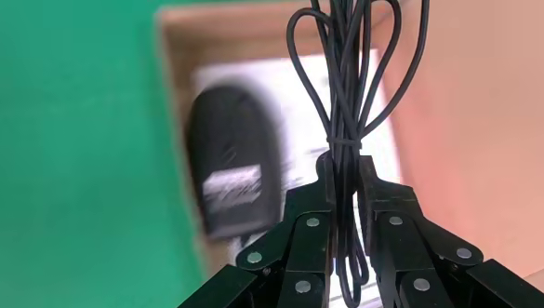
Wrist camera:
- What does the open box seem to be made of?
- Cardboard
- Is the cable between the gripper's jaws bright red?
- No, the cable is black.
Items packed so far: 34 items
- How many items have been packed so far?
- 34 items have been packed so far.
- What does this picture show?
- A black gripper holds a bundled black cable above an open box that has a dark rounded object and white paper in it, beside a green surface.
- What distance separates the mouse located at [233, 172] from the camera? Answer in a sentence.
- It's 28.0 cm away.
